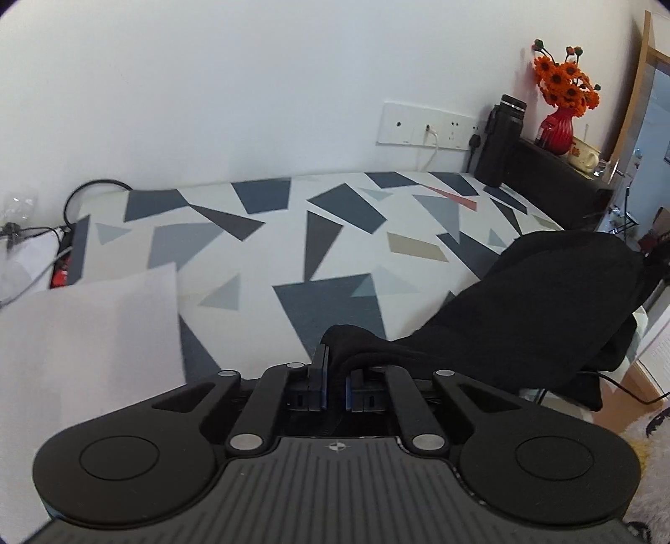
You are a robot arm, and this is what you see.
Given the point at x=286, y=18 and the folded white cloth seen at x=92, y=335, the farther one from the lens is the point at x=286, y=18.
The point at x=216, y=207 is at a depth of 44.2cm.
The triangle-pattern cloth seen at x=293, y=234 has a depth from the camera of 41.8cm.
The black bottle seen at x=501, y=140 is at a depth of 66.6cm.
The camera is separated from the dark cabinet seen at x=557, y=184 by 65.8cm.
